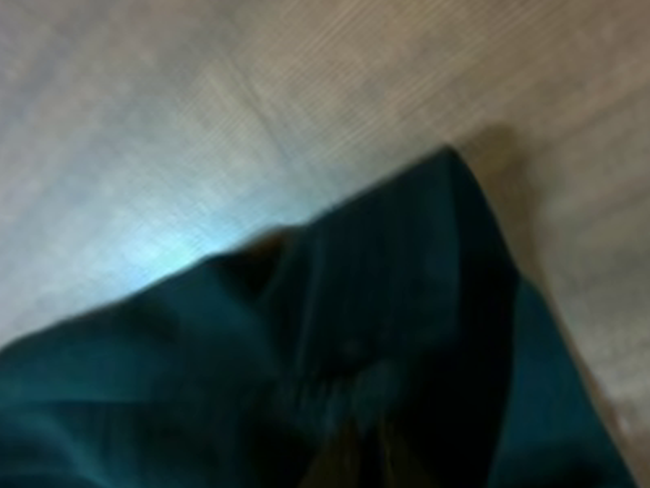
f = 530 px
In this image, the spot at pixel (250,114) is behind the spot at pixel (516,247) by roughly 3.7 centimetres.
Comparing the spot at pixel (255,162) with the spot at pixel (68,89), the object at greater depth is the spot at pixel (68,89).
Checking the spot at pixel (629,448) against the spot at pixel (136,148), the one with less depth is the spot at pixel (629,448).
